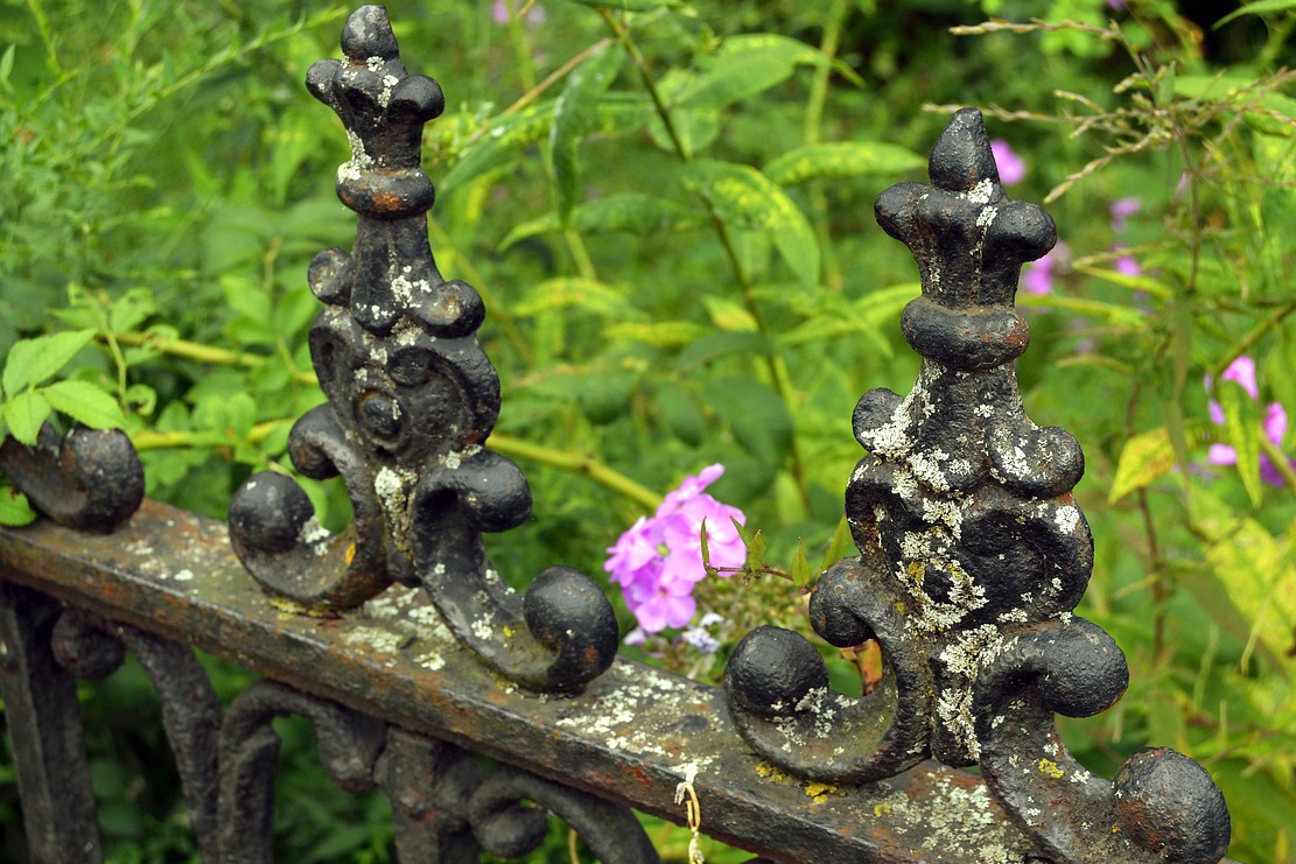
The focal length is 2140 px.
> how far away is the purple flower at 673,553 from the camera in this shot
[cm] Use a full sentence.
From the viewpoint of this photo, the purple flower at 673,553 is 63.6 cm away.
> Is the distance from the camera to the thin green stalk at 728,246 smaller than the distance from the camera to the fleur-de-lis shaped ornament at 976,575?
No
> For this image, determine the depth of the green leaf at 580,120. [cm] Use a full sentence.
The green leaf at 580,120 is at a depth of 71.1 cm.
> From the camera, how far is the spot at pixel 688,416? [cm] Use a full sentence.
From the viewpoint of this photo, the spot at pixel 688,416 is 84.2 cm away.
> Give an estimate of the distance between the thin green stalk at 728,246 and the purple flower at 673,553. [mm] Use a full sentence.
distance from the thin green stalk at 728,246 to the purple flower at 673,553 is roughly 221 mm
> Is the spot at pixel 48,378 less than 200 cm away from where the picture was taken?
Yes
